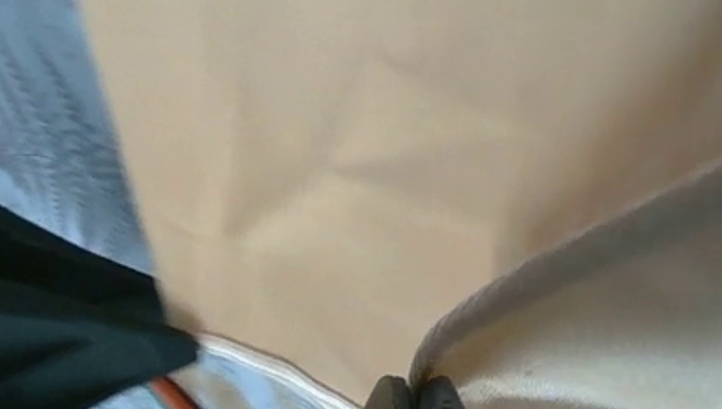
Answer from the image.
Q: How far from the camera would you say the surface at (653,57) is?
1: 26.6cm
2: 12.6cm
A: 2
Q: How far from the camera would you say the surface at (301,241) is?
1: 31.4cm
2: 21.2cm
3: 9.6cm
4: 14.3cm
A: 2
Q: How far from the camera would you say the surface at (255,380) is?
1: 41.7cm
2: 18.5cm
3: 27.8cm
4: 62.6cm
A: 3
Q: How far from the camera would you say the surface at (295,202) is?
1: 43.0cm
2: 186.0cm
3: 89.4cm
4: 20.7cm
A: 4
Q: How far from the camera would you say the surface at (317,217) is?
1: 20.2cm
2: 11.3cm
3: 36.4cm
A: 1
